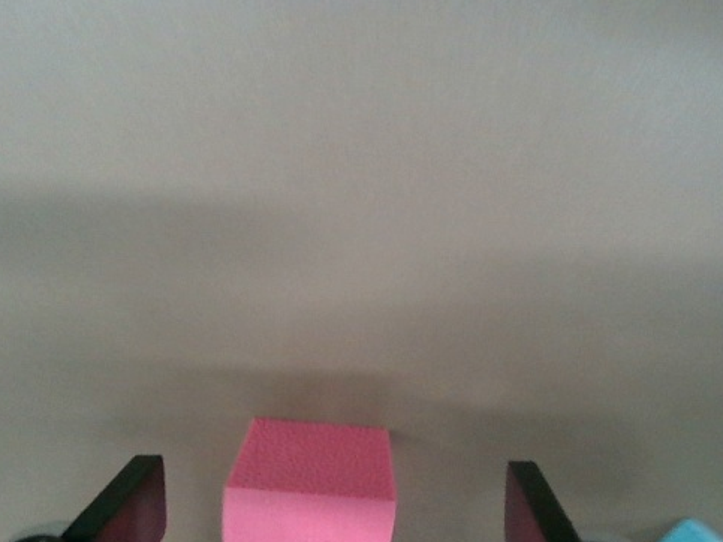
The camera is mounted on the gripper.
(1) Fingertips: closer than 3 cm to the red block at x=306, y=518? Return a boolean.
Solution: true
